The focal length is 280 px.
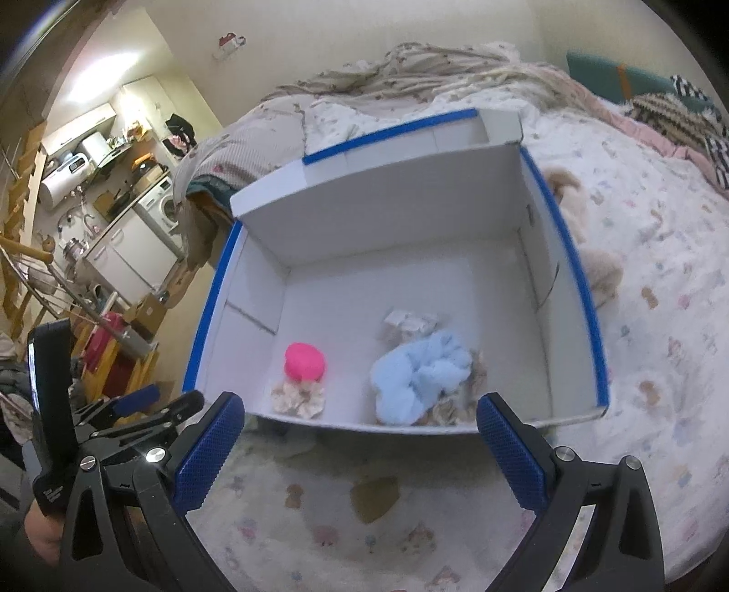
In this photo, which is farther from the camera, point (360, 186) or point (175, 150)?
point (175, 150)

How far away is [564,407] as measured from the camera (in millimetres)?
168

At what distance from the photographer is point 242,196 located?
336 mm

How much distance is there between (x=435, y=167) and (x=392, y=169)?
0.141ft

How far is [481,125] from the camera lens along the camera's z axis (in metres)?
0.358

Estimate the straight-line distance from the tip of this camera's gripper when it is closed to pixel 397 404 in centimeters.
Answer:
8.9

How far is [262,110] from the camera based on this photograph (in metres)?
0.901

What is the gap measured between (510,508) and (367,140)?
559 millimetres

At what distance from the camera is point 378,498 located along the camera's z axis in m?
0.216

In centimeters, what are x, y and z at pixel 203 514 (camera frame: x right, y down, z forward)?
(-20.1, 25.2, 24.6)

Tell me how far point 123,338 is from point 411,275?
1.565 metres

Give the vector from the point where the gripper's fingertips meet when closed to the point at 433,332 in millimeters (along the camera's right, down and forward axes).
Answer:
(63, -21, 118)

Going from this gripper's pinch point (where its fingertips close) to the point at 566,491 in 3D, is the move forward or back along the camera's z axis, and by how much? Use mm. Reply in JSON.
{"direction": "back", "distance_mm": 83}

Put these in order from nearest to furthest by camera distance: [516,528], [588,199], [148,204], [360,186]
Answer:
1. [516,528]
2. [360,186]
3. [588,199]
4. [148,204]

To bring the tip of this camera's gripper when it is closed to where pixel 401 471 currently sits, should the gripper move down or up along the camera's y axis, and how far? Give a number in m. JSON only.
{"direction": "down", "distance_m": 0.105}

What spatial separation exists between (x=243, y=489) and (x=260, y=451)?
0.054 meters

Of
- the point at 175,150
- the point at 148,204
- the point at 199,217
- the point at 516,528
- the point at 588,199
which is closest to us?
the point at 516,528

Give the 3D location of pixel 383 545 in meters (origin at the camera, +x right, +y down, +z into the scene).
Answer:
(0.019, 0.201, 0.183)

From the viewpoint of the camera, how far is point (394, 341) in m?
0.298

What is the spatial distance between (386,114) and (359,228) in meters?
1.046

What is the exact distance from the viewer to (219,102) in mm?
1239

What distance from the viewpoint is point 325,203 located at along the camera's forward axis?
29.6cm

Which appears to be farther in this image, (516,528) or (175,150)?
(175,150)

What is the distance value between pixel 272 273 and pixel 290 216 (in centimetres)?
9.7

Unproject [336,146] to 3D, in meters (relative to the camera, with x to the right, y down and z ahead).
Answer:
(-0.050, -0.320, 0.458)

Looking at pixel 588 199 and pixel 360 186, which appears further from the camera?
pixel 588 199

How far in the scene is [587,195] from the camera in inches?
12.45
